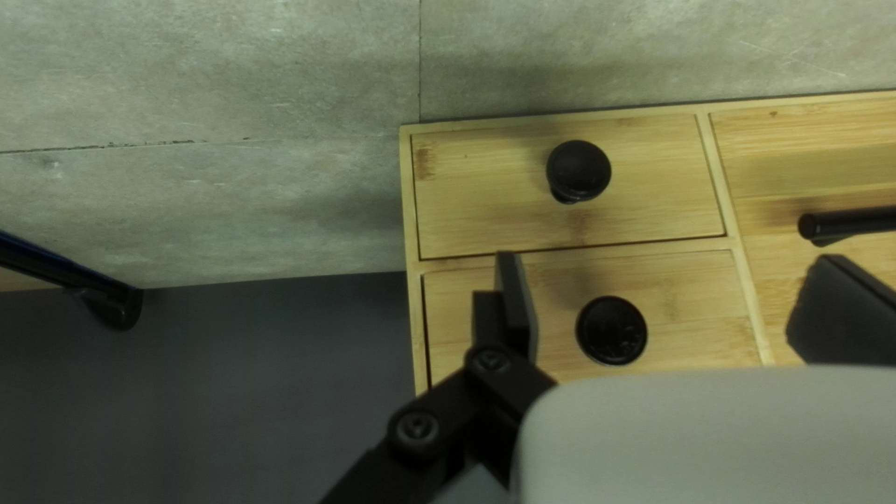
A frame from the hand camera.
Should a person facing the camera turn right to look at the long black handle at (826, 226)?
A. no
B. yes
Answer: A
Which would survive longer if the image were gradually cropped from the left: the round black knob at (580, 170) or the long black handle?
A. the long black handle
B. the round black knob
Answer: A
